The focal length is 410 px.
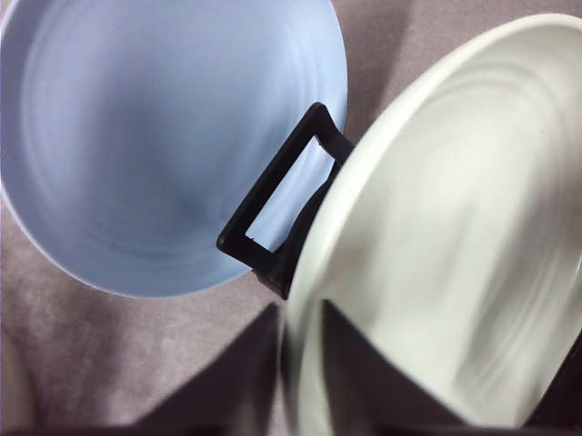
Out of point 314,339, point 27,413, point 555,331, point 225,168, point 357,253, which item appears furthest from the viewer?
point 27,413

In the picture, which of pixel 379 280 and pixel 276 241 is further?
pixel 276 241

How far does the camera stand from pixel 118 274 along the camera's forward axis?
0.717 feet

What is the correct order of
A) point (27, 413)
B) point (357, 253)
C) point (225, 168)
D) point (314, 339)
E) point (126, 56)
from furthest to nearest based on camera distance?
point (27, 413)
point (225, 168)
point (126, 56)
point (357, 253)
point (314, 339)

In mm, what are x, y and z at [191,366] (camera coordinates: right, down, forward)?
(-77, 107, 295)

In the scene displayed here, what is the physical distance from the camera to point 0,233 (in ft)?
1.29

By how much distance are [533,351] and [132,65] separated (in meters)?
0.25

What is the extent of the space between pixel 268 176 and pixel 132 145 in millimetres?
74

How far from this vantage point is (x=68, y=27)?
0.17 m

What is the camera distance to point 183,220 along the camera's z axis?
0.820ft

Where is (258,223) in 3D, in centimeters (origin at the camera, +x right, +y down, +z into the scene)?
(-2.7, 0.5, 27.2)

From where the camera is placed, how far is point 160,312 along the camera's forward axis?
0.32 metres

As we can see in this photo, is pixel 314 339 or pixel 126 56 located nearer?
pixel 314 339

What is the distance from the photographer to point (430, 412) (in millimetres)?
70

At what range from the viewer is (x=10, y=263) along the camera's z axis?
0.38 metres

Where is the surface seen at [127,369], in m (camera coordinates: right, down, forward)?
(-0.128, 0.114, 0.309)

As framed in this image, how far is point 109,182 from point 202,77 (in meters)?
0.07

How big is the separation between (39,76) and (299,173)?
159mm

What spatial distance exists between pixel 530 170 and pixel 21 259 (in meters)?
0.41

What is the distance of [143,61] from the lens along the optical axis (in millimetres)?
202

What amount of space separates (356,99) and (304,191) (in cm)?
9.4

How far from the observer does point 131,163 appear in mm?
218

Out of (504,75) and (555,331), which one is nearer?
(504,75)
